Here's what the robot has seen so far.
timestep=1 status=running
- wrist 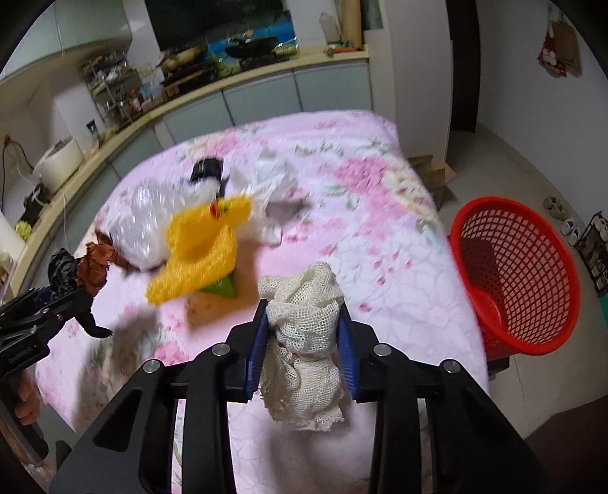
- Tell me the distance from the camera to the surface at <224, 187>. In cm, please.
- It's about 32.0 centimeters away.
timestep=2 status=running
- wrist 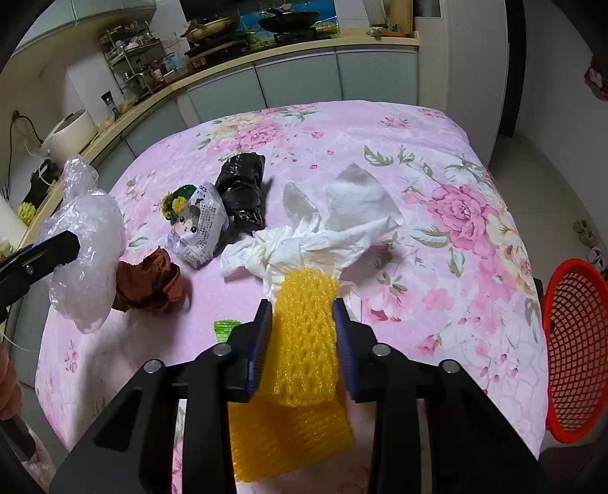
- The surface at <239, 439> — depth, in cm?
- Maybe 8.2 centimeters.
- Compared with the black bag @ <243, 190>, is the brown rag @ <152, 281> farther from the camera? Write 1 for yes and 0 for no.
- 0
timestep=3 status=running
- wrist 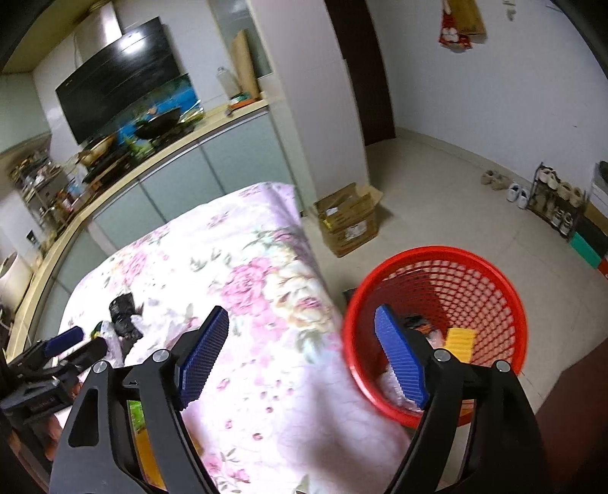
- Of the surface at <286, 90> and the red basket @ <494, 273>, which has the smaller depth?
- Should be the red basket @ <494, 273>.
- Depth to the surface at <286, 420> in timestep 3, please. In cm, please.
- 15.5 centimeters, roughly.
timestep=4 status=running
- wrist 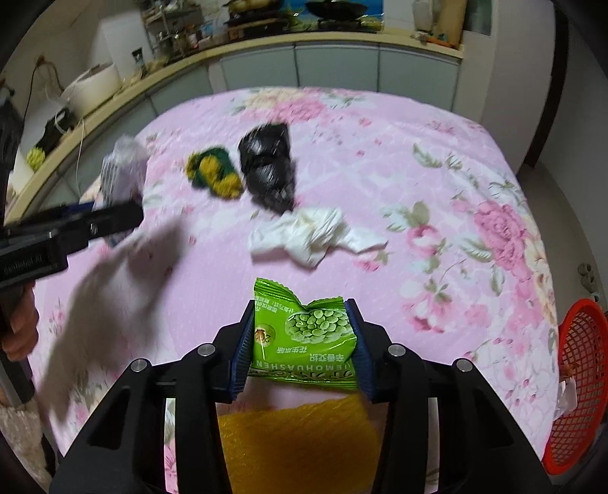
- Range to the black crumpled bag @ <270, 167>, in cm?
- Roughly 17.6 centimeters from the viewpoint.
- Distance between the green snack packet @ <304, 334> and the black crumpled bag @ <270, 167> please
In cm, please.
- I'd say 13.1 centimeters.
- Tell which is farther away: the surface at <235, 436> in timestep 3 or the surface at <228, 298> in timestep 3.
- The surface at <228, 298> in timestep 3, it's more distant.
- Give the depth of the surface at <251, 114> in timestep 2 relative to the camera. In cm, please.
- Looks like 37.8 centimeters.
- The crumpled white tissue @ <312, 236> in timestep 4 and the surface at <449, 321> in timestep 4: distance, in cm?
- They're about 10.5 centimeters apart.
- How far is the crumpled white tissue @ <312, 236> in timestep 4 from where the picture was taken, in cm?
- About 14.4 centimeters.
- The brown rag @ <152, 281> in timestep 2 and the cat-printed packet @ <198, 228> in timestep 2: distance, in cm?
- Roughly 6.1 centimeters.
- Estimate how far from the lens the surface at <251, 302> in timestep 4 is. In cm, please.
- Roughly 11.1 centimeters.
